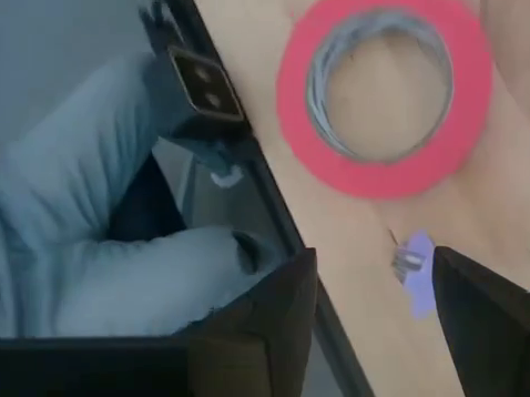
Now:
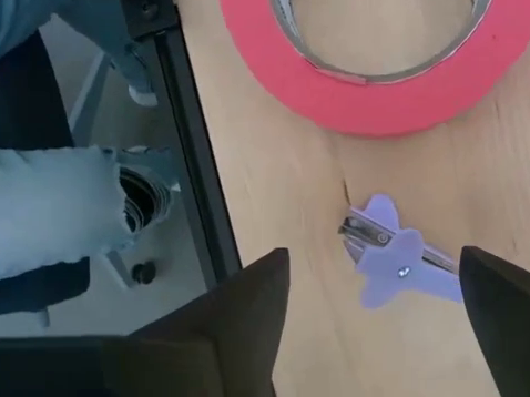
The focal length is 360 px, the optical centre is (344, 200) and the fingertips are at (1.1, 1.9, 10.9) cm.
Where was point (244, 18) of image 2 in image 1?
[300, 142]
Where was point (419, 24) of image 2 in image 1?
[415, 111]
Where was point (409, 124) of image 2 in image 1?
[421, 184]
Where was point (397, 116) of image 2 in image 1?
[412, 181]
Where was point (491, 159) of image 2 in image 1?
[493, 191]
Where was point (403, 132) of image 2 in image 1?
[419, 190]
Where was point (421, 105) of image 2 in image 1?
[426, 170]
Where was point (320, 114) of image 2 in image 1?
[361, 190]
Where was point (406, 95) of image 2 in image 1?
[414, 166]
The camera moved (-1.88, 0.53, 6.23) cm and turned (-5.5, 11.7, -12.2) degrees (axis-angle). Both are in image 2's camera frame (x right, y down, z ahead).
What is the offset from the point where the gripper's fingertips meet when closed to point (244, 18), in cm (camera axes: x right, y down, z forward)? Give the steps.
Same point in image 1: (300, 142)
Lens distortion: small
Corrected for the turn = (300, 142) rotated by (5.5, -11.7, 12.2) degrees = (239, 86)
Parallax in y = 86 - 18 = 68 px
Pixels from centre = 86 - 200 = -114 px
Depth = (focal length × move down - pixels from centre × move ahead) / parallax = (360 × 0.53 - (-114) × 6.23) / 68 = (190.8 - (-710.22)) / 68 = 901.02 / 68 = 13.3 cm
Right of the camera = (x - centre x) × depth / focal length = (244 - 344) × 13.3 / 360 = -3.7 cm
Down from the camera = (y - centre y) × depth / focal length = (18 - 200) × 13.3 / 360 = -6.7 cm
Offset = (right, down, depth) - fingertips = (-3.7, -6.7, 13.3) - (1.1, 1.9, 10.9) = (-4.8, -8.6, 2.4) cm
If I closed now, would that point be between the fingertips? no
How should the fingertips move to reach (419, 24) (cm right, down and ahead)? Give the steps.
Same point in image 1: (415, 111)
Lens distortion: small
Corrected for the turn = (415, 111) rotated by (5.5, -11.7, 12.2) degrees = (363, 86)
Parallax in y = 86 - 24 = 62 px
Pixels from centre = 86 - 200 = -114 px
Depth = (focal length × move down - pixels from centre × move ahead) / parallax = (360 × 0.53 - (-114) × 6.23) / 62 = (190.8 - (-710.22)) / 62 = 901.02 / 62 = 14.5 cm
Right of the camera = (x - centre x) × depth / focal length = (419 - 344) × 14.5 / 360 = 3.0 cm
Down from the camera = (y - centre y) × depth / focal length = (24 - 200) × 14.5 / 360 = -7.1 cm
Offset = (right, down, depth) - fingertips = (3.0, -7.1, 14.5) - (1.1, 1.9, 10.9) = (1.9, -9.0, 3.6) cm
If I closed now, would that point be between the fingertips? no
